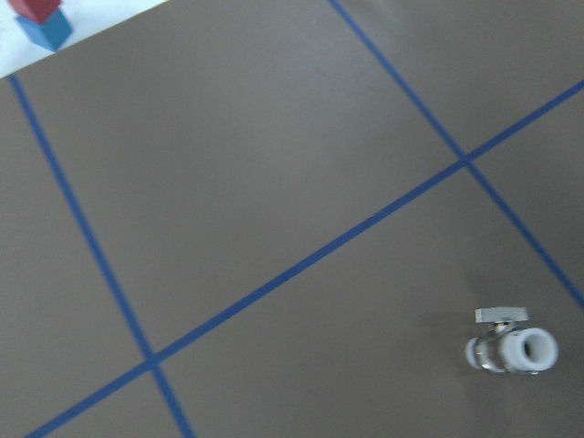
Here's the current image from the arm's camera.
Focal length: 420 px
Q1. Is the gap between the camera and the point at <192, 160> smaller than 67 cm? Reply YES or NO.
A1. YES.

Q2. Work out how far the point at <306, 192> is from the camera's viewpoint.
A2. 47.4 cm.

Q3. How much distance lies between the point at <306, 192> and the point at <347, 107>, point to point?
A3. 12.4 cm.

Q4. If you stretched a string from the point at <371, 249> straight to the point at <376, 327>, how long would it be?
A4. 8.2 cm.

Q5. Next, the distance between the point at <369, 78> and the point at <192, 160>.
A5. 23.9 cm.

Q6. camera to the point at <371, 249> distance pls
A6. 46.1 cm.

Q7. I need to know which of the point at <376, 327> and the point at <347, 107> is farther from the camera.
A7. The point at <347, 107>.

